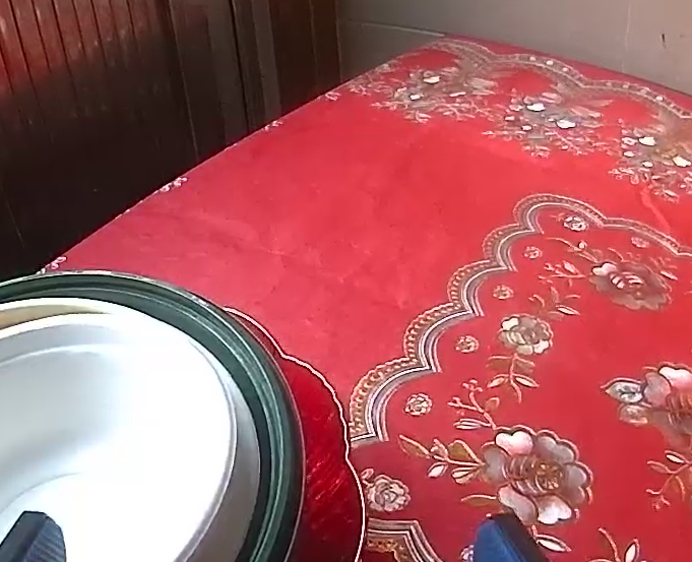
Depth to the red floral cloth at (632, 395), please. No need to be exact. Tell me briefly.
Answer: Somewhere near 267 mm.
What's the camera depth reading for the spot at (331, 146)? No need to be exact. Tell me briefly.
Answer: 460 mm.
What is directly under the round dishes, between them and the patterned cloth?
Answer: A shiny red mat or plate with a scalloped edge is under the dishes.
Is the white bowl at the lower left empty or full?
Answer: The white bowl looks empty.
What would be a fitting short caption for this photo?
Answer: Stacked bowls on a red floral tablecloth
